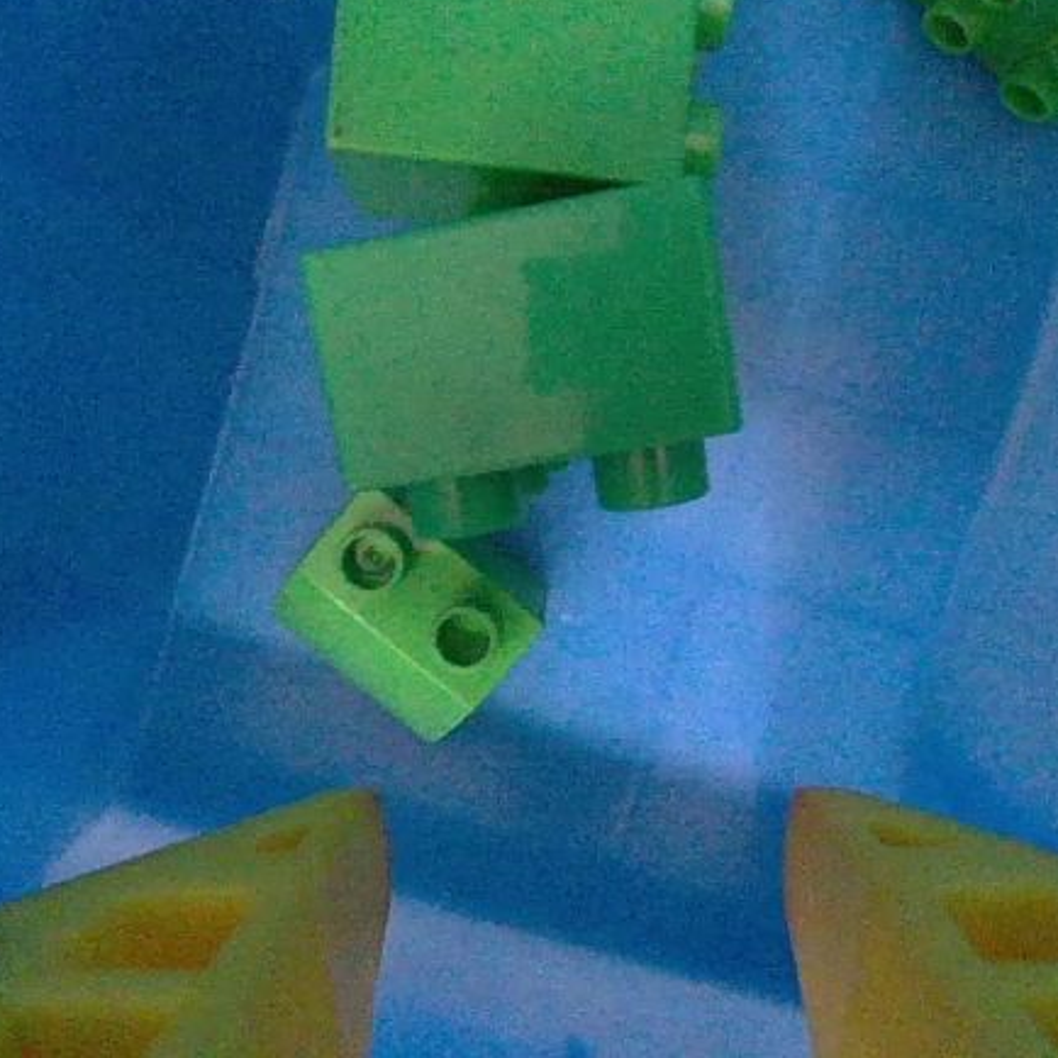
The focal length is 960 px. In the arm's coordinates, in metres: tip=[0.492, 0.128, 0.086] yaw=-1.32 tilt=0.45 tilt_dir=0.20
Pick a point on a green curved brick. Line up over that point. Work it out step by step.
Green curved brick: at (418, 620)
Where the gripper would land: (575, 685)
Offset right in the image ≈ -0.022 m
Offset up in the image ≈ 0.015 m
Image right, in the arm's axes = (cos(yaw), sin(yaw)) = (cos(-1.32), sin(-1.32)) = (0.248, -0.969)
Image up, in the arm's axes = (-sin(yaw), cos(yaw)) = (0.969, 0.248)
Move = offset right · image right + offset up · image up = -0.022 · (0.248, -0.969) + 0.015 · (0.969, 0.248) = (0.009, 0.025) m
Goal = tip + move = (0.492, 0.128) + (0.009, 0.025) = (0.501, 0.153) m
Distance to move = √(0.009² + 0.025²) = 0.027 m
Lined up before moving (within 0.02 m)? 0.027 ≥ 0.02, so no
